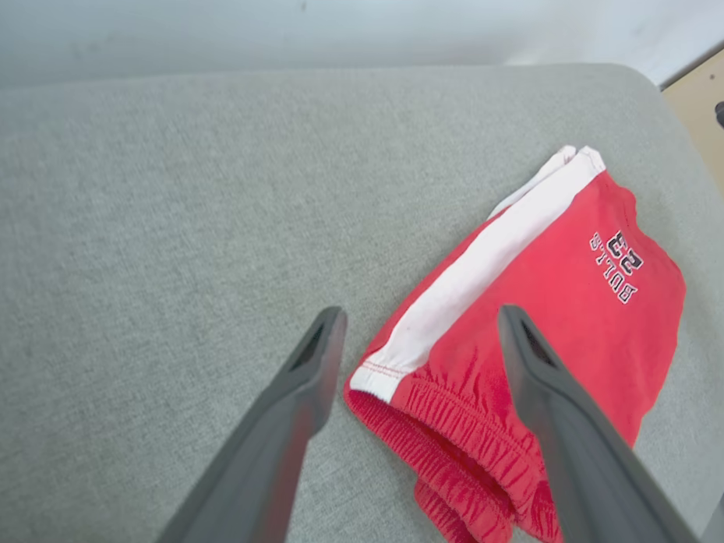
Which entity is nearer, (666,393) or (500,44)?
(666,393)

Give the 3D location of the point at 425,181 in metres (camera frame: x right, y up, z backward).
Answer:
(0.045, 0.062, -0.263)

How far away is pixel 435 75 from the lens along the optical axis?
321 millimetres

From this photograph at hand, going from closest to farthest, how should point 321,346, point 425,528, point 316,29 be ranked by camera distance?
point 321,346, point 425,528, point 316,29

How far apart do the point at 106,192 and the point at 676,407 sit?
424mm

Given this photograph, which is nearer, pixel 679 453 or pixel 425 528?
pixel 425 528

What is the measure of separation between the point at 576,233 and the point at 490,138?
0.107 metres

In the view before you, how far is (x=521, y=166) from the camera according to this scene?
30.9cm

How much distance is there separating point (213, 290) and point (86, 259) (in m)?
0.053

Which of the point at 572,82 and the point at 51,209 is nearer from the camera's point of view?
the point at 51,209

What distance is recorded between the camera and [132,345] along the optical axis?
0.562 ft

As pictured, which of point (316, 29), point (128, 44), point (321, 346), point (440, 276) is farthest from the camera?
point (316, 29)

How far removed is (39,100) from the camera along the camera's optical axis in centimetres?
20.5

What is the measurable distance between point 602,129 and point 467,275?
12.21 inches

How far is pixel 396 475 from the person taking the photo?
0.598 feet

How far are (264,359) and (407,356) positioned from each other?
0.068 m

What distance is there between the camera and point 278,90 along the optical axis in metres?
0.256

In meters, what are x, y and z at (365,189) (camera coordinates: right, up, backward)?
(0.003, 0.051, -0.242)

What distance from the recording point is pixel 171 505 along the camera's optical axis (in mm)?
153

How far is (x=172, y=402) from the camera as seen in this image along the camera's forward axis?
16.7 centimetres

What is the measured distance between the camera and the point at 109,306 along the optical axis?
175mm

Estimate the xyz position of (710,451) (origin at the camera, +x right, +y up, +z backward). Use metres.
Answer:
(0.310, -0.162, -0.286)

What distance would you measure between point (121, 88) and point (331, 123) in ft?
0.377
